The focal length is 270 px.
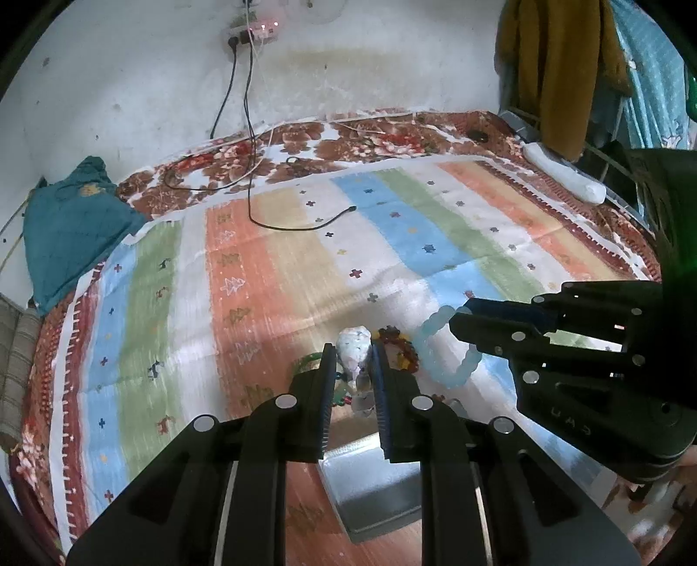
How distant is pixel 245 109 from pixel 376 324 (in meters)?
0.86

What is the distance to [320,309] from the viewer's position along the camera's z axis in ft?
1.23

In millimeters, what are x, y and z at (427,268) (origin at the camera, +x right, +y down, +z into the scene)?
(121, -30, 426)

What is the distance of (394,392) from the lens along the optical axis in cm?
8.6

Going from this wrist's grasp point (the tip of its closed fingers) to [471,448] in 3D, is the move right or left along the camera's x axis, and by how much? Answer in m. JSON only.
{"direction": "right", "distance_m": 0.034}

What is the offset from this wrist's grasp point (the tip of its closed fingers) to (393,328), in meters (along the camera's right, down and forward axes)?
(0.054, 0.020, 0.225)

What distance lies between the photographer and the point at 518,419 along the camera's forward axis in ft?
0.83

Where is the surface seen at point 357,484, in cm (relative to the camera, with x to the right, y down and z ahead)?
(0.4, 20.1, 21.9)

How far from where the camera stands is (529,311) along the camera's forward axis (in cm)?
12.3

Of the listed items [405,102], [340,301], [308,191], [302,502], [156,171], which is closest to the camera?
[302,502]

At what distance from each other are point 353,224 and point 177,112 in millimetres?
766

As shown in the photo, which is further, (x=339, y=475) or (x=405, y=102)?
(x=405, y=102)

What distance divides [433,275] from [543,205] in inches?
21.50

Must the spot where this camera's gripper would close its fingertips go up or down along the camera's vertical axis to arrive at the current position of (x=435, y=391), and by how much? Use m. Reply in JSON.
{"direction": "down", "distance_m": 0.090}

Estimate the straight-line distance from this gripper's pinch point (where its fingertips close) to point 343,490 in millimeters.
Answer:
191

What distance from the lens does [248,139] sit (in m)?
0.76

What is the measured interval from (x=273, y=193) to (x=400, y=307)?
0.42 metres

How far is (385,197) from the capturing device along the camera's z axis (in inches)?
23.09

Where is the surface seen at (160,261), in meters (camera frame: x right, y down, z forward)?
(-0.391, -0.051, 0.438)

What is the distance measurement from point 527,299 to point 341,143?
27.91 inches

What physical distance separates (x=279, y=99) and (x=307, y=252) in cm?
68.5

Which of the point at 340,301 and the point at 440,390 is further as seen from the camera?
the point at 340,301

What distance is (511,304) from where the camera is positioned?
0.436 ft

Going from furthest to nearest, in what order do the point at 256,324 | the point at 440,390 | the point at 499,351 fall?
the point at 256,324 > the point at 440,390 > the point at 499,351

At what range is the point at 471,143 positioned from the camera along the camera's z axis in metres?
0.87

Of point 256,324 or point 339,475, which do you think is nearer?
point 339,475

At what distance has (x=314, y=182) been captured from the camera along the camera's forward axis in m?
0.64
